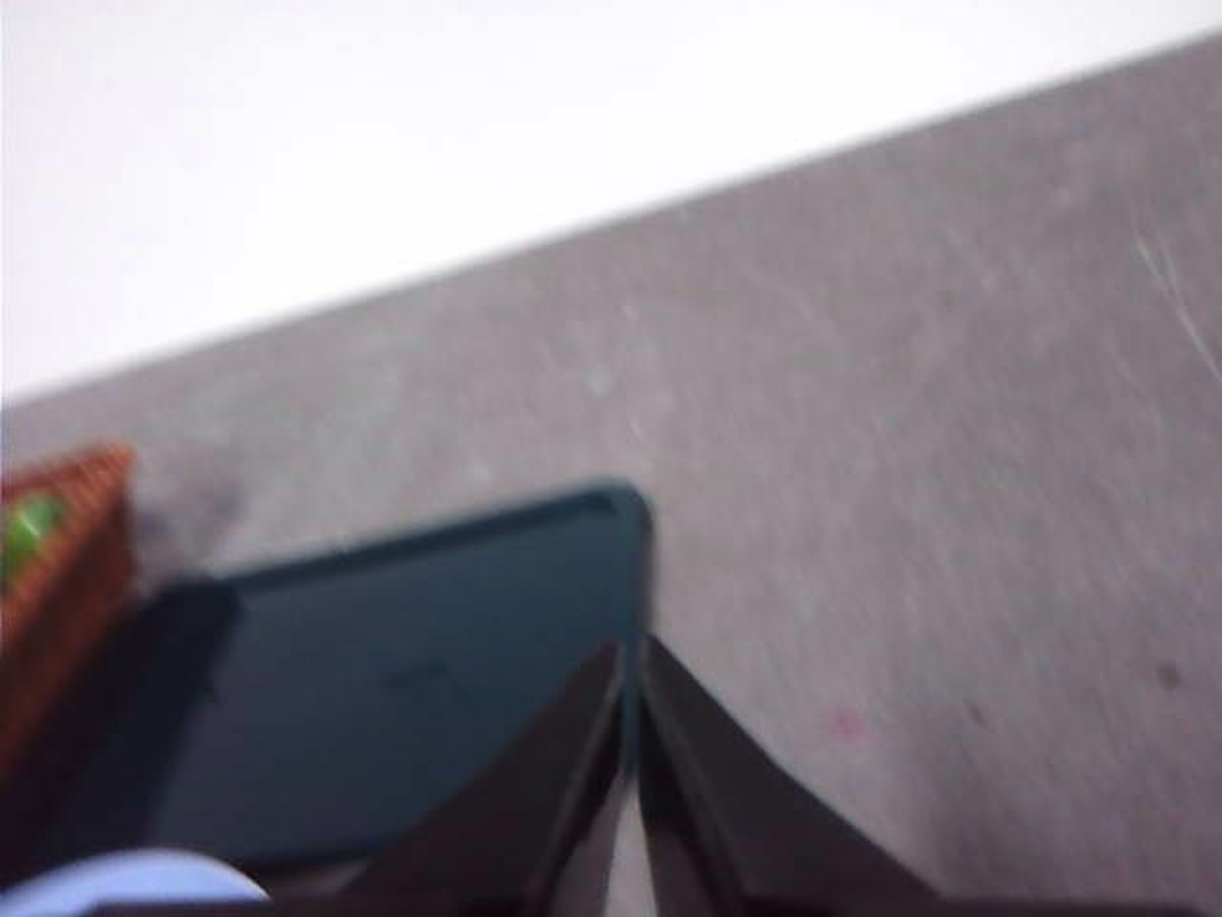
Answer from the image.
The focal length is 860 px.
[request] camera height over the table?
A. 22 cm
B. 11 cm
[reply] A
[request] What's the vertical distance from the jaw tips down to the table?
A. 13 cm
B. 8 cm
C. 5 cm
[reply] A
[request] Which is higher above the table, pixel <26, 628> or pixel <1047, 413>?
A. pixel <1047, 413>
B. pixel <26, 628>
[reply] B
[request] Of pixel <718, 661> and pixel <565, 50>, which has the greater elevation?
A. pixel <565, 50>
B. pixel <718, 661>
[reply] A
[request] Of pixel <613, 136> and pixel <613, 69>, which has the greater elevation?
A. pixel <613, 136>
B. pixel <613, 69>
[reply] B
